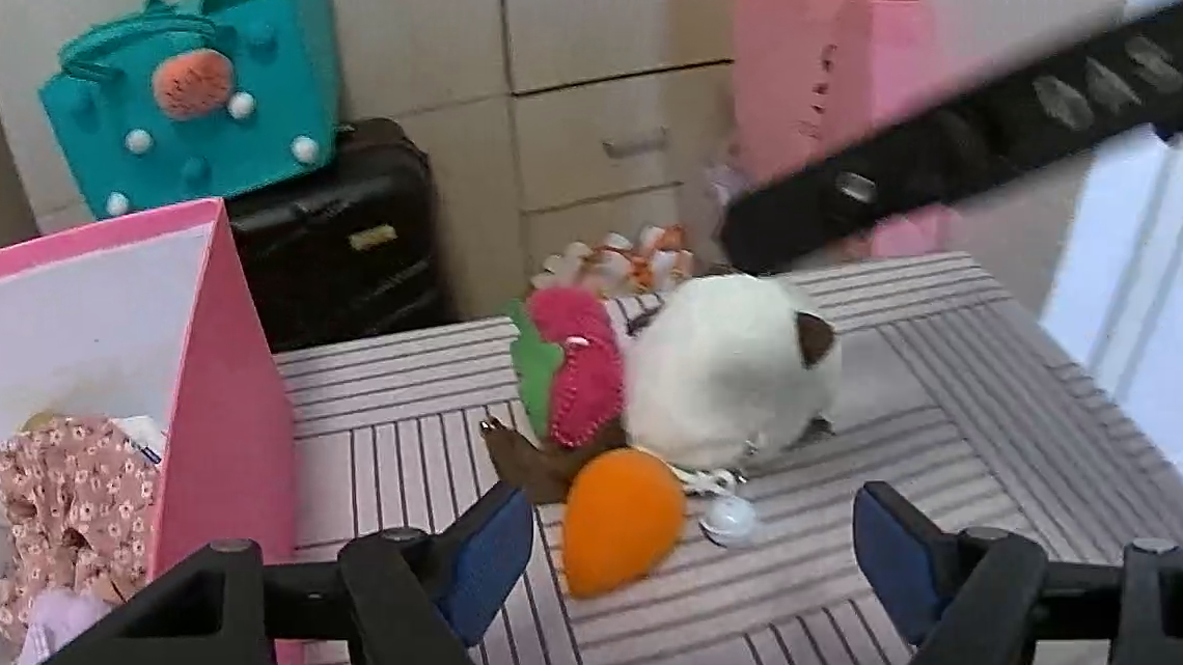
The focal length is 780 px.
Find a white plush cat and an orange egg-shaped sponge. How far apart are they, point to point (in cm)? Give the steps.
White plush cat: pixel (730, 373), depth ≈ 26.7 cm
Orange egg-shaped sponge: pixel (626, 505), depth ≈ 25.1 cm
Difference in the image plane ≈ 5.5 cm
Depth difference = 26.7 − 25.1 = 1.6 cm
Total distance = √(difference in the image plane² + depth difference²) = √(5.5² + 1.6²) = 5.7 cm
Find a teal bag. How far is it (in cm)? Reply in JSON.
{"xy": [211, 92], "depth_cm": 63.3}
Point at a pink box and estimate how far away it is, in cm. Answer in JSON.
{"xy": [118, 317], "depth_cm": 25.5}
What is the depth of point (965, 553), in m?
0.10
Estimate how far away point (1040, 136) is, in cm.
11.1
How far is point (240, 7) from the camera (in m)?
0.62
